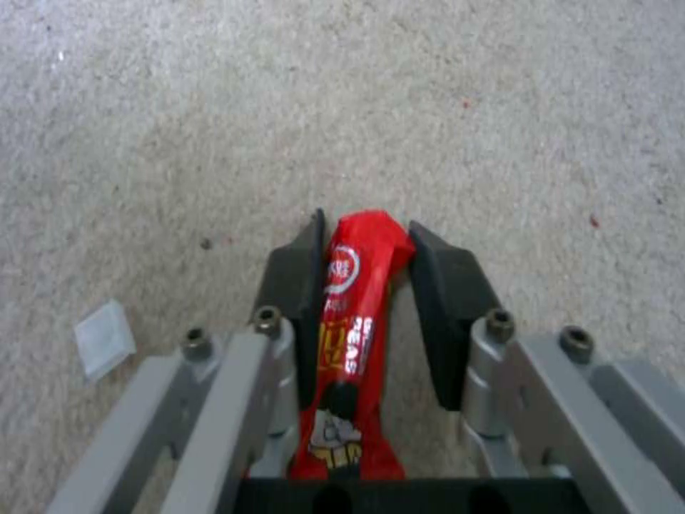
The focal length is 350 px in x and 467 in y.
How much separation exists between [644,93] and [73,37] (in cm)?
25.3

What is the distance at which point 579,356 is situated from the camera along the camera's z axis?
0.073 meters

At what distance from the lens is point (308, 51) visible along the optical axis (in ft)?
0.503

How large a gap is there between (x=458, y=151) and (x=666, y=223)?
0.272 feet

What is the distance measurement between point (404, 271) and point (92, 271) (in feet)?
0.364

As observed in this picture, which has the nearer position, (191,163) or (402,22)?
(191,163)

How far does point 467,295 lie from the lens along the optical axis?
0.290 ft

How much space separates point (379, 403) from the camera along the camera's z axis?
113 mm

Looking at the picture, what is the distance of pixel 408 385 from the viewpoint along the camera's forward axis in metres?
0.115

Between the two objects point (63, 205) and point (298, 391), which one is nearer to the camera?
point (298, 391)

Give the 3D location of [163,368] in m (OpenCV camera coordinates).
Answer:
(-0.038, 0.017, 0.072)

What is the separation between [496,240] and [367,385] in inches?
2.64

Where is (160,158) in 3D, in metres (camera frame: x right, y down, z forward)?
(-0.072, -0.029, 0.135)

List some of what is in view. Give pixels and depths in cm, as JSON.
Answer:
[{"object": "red snack packet", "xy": [360, 285], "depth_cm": 10.3}, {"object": "small white scrap", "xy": [105, 345], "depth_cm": 11.2}]

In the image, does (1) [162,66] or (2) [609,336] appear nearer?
(2) [609,336]

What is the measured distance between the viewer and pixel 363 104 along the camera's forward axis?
14.6 centimetres

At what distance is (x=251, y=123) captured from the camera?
14.1 cm

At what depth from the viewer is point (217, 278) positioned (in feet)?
0.404
